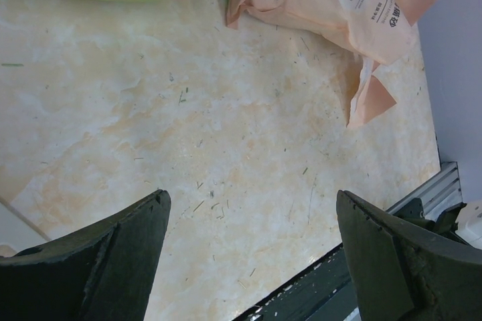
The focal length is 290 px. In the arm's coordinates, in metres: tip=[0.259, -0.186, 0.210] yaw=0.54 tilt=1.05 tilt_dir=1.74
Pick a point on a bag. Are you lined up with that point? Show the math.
Bag: pixel (367, 25)
Where the gripper would land if lowered straight down: (155, 190)
Gap right in the picture ≈ 0.242 m
Gap up in the picture ≈ 0.217 m
Picture right, in the arm's axes = (cos(yaw), sin(yaw)) = (cos(0.54), sin(0.54)) = (0.858, 0.514)
Picture up, in the arm's axes = (-sin(yaw), cos(yaw)) = (-0.514, 0.858)
Move = gap right · picture right + gap up · picture up = 0.242 · (0.858, 0.514) + 0.217 · (-0.514, 0.858) = (0.096, 0.311) m
Target = tip + move = (0.259, -0.186) + (0.096, 0.311) = (0.355, 0.125) m
Length of the move = √(0.096² + 0.311²) = 0.325 m
Lined up (within 0.02 m)? 0.325 ≥ 0.02, so no
